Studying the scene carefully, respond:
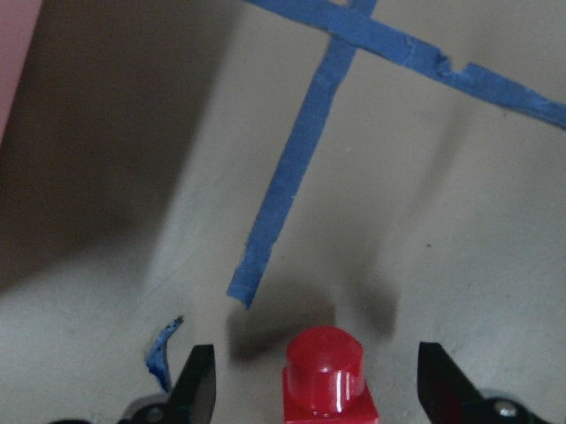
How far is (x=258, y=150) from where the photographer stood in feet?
0.467

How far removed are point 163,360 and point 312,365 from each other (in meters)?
0.062

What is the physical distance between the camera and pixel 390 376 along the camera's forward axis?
162 mm

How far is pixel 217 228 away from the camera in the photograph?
0.148m

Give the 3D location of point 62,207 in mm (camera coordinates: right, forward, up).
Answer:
(-78, 145, 2)

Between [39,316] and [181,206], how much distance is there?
0.069 meters

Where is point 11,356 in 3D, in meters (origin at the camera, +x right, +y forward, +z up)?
(-0.104, 0.156, -0.055)

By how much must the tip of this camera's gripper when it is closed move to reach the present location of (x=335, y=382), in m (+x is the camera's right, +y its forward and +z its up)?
(0.004, -0.029, 0.003)

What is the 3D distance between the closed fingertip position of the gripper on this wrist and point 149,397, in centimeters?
6.7

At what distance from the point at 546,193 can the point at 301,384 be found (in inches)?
4.34

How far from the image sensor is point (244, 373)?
0.525 ft

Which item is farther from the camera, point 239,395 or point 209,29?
point 239,395

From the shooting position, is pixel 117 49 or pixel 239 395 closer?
pixel 117 49

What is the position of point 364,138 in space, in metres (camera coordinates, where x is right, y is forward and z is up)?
(0.028, 0.142, 0.026)

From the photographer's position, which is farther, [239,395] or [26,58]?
[239,395]

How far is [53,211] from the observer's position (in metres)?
0.145

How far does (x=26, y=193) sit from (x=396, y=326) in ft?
0.470

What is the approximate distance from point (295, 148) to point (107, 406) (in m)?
0.125

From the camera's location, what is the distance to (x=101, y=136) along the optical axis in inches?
5.52

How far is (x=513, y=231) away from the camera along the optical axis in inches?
5.92

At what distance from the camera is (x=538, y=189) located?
0.483ft

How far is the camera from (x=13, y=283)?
0.150 m

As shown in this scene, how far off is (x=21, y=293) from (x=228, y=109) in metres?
0.102

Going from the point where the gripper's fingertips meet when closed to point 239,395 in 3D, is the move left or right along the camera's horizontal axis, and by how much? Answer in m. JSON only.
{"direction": "left", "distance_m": 0.030}
